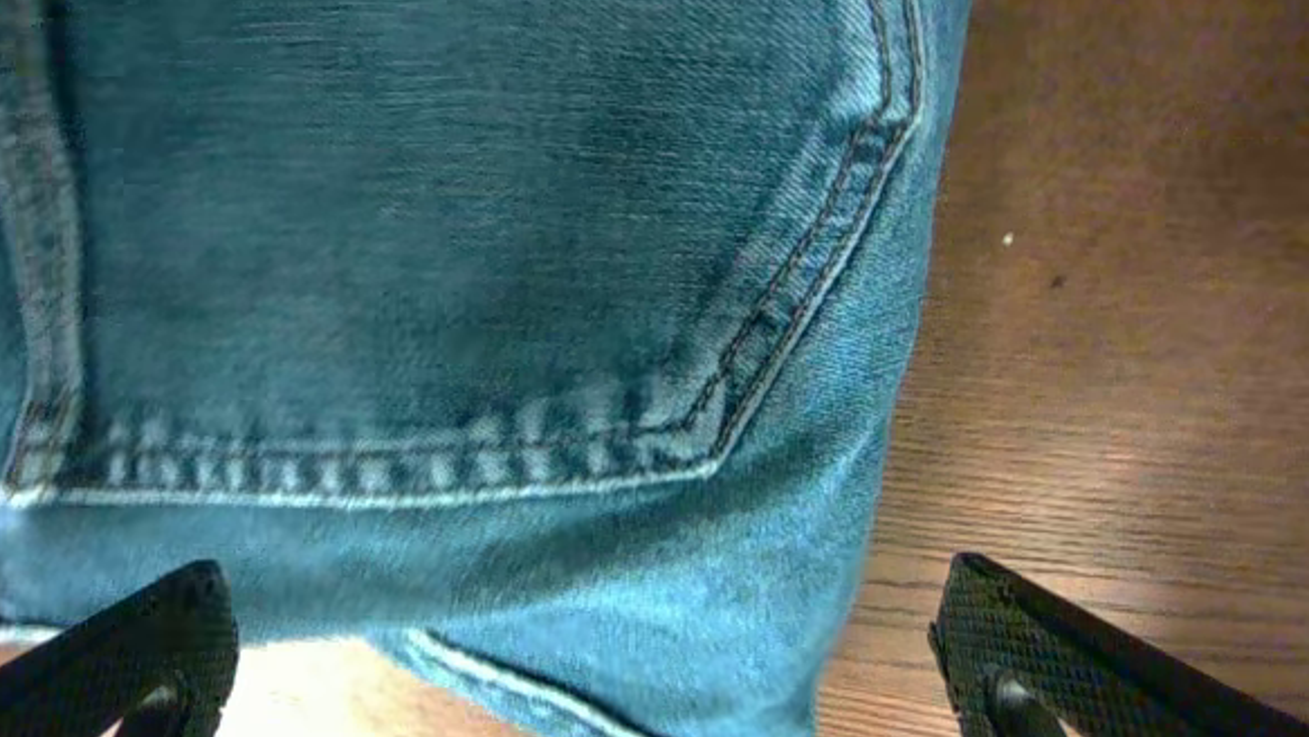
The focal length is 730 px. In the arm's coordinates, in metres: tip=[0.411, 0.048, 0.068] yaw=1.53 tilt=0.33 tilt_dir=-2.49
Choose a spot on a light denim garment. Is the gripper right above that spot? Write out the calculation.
Light denim garment: at (403, 232)
Spot straight below the gripper: (615, 523)
Gap right in the image ≈ -0.034 m
Gap up in the image ≈ 0.046 m
Image right, in the arm's axes = (cos(yaw), sin(yaw)) = (cos(1.53), sin(1.53)) = (0.041, 0.999)
Image up, in the arm's axes = (-sin(yaw), cos(yaw)) = (-0.999, 0.041)
Move = gap right × image right + gap up × image up = -0.034 × (0.041, 0.999) + 0.046 × (-0.999, 0.041) = (-0.047, -0.032) m
Target = tip + move = (0.411, 0.048) + (-0.047, -0.032) = (0.364, 0.016) m
Length of the move = √((-0.047)² + (-0.032)²) = 0.057 m
Lined up (within 0.02 m)? 0.057 ≥ 0.02, so no
